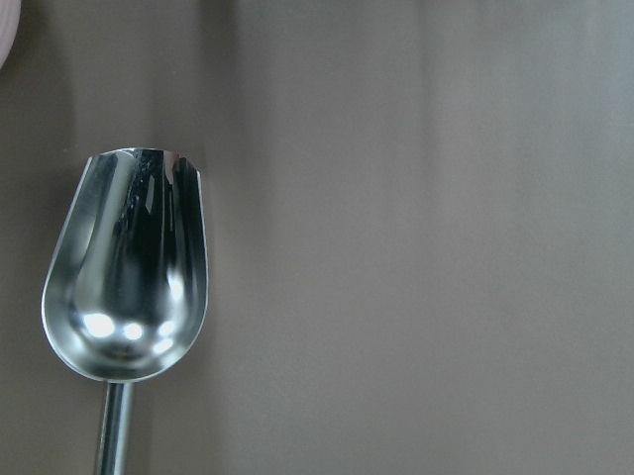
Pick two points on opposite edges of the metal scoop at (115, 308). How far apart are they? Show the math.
Real size ≈ 9.5 cm
Opposite edges: (44, 288), (199, 332)
Size in the image = √((199 − 44)² + (332 − 288)²) = 161 px
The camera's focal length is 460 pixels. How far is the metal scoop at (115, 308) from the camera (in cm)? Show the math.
Distance = focal length × real size ÷ size in the image = 460 × 9.5 ÷ 161 = 27.1 cm
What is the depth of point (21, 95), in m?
0.30
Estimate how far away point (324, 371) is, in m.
0.33
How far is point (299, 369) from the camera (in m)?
0.33
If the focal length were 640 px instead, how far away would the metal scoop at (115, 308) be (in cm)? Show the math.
Distance = focal length × real size ÷ size in the image = 640 × 9.5 ÷ 161 = 37.8 cm
